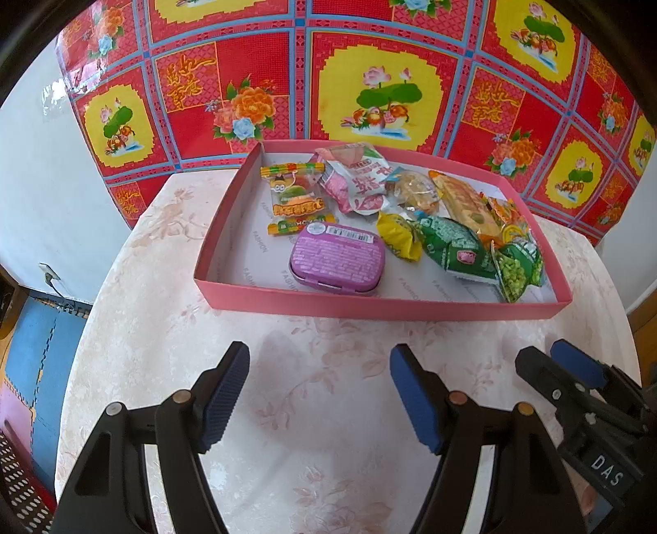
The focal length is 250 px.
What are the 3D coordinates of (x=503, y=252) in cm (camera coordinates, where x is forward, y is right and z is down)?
(15.4, 14.2, -2.1)

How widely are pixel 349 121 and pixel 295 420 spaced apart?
238 millimetres

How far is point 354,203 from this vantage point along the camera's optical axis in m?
0.175

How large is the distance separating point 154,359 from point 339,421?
11.4 cm

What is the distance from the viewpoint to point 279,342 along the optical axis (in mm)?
138

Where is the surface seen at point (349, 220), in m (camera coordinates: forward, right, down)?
(0.187, 0.024, -0.046)

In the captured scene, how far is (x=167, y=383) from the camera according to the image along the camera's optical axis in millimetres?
118

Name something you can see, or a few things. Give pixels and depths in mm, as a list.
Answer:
- yellow candy (397,236): 161 mm
- shallow pink box (370,306): 130 mm
- gummy packet (297,199): 174 mm
- purple tin (338,260): 150 mm
- table (308,431): 110 mm
- pink-white packet (355,179): 170 mm

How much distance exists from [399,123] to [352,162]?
0.240 ft

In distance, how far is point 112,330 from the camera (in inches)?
5.15

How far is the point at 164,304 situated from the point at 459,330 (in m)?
0.199

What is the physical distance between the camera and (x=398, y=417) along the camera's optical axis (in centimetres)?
11.5

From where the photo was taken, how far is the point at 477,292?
0.161 m

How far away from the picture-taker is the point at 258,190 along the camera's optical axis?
0.212m

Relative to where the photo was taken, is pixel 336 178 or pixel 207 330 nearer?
pixel 207 330

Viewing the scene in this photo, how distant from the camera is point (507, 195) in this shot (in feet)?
0.686
